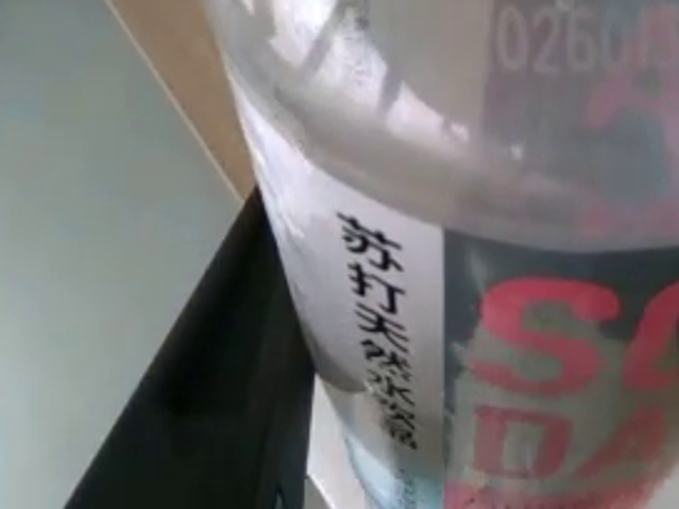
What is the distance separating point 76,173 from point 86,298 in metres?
0.224

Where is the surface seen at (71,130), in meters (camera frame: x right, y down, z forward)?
(-0.462, -0.218, 1.479)

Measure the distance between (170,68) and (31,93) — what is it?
1293 mm

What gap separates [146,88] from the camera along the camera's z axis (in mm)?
1428

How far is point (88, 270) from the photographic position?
1388mm

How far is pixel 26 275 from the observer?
144.5 cm

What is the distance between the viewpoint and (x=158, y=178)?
1369 mm

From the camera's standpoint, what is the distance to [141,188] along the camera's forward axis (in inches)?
54.34

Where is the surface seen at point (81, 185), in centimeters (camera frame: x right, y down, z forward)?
(-43.1, -11.9, 143.8)

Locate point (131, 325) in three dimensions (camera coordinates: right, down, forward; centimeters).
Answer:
(-31.8, 10.8, 132.5)

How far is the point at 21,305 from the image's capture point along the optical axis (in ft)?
4.713

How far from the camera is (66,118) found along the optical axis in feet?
4.894

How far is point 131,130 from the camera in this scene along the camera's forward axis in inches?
55.93

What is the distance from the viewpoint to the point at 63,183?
1459mm
